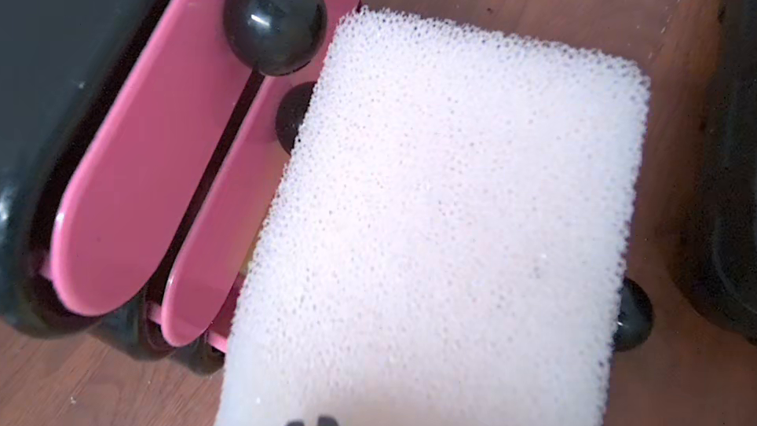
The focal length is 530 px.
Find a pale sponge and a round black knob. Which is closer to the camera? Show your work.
Pale sponge: at (426, 312), depth: about 11.1 cm
Round black knob: at (274, 5), depth: about 14.8 cm
Depths: 11.1 < 14.8
Answer: pale sponge
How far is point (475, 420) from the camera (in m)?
0.101
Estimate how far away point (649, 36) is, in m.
0.307
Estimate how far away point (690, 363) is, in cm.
23.6
